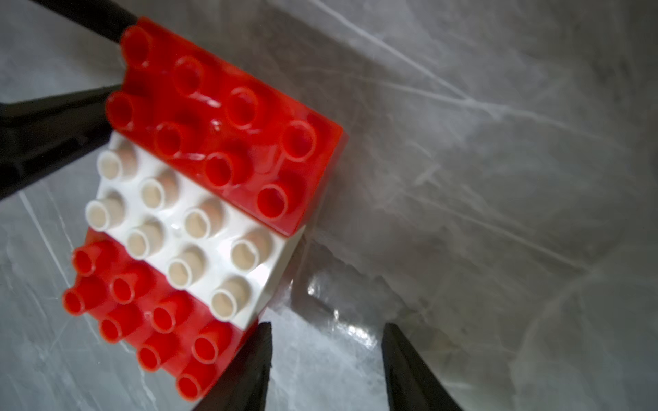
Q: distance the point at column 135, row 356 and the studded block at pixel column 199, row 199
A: 134 millimetres
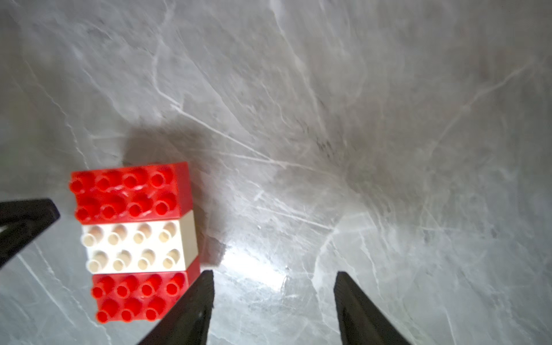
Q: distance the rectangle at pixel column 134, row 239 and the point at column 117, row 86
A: 110 millimetres
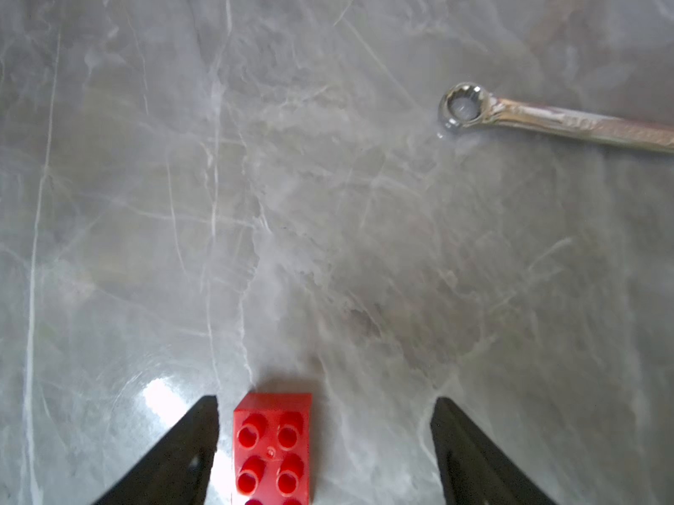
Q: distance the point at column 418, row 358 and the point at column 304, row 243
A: 77 millimetres
